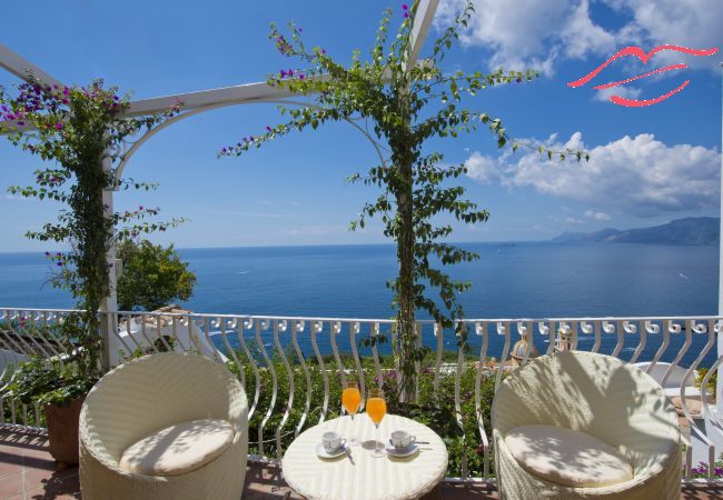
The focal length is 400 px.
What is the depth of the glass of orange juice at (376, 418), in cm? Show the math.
Edges: (376, 388), (376, 456)
Physical size: about 28.2 cm
Apparent size = 456 - 388 = 68 px
Depth = focal length * physical size / apparent size = 400 * 28.2 / 68 = 165.9 cm
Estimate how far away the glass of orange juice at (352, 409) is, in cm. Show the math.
Edges: (349, 381), (356, 445)
Physical size: about 28.1 cm
Apparent size = sqrt((356 - 349)^2 + (445 - 381)^2) = 64 px
Depth = focal length * physical size / apparent size = 400 * 28.1 / 64 = 175.6 cm
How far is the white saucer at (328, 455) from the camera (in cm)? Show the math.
Edges: (316, 450), (346, 452)
Physical size: about 12.3 cm
Apparent size = sqrt((346 - 316)^2 + (452 - 450)^2) = 30 px
Depth = focal length * physical size / apparent size = 400 * 12.3 / 30 = 164.0 cm
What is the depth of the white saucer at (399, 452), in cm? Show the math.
Edges: (386, 451), (419, 450)
Physical size: about 13.2 cm
Apparent size = sqrt((419 - 386)^2 + (451 - 450)^2) = 33 px
Depth = focal length * physical size / apparent size = 400 * 13.2 / 33 = 160.0 cm
